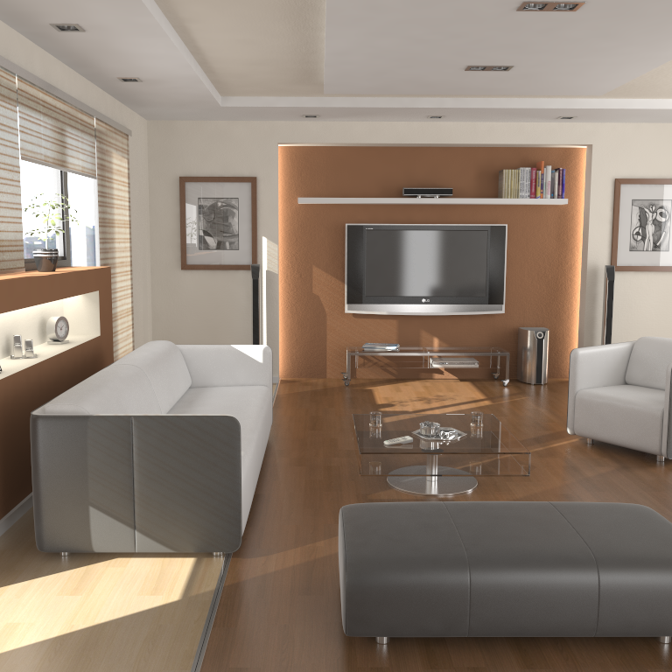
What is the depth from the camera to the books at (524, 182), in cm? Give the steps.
Edge pixels: (525, 167), (524, 198)
Real span across the view: about 30.5 cm
Apparent span = sqrt((525 - 524)^2 + (198 - 167)^2) = 31 px
Focal length: about 780 px
Distance from the camera = focal length * real span / apparent span = 780 * 30.5 / 31 = 767.4 cm
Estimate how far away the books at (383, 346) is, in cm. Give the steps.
Edge pixels: (362, 346), (399, 347)
Real span across the view: about 35.6 cm
Apparent span = sqrt((399 - 362)^2 + (347 - 346)^2) = 37 px
Distance from the camera = focal length * real span / apparent span = 780 * 35.6 / 37 = 750.5 cm
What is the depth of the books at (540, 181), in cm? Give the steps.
Edge pixels: (540, 161), (539, 198)
Real span across the view: about 36.4 cm
Apparent span = sqrt((540 - 539)^2 + (198 - 161)^2) = 37 px
Distance from the camera = focal length * real span / apparent span = 780 * 36.4 / 37 = 767.4 cm
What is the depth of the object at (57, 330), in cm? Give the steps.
Edge pixels: (59, 316), (59, 342)
Real span across the view: about 16.6 cm
Apparent span = 342 - 316 = 26 px
Distance from the camera = focal length * real span / apparent span = 780 * 16.6 / 26 = 498.0 cm
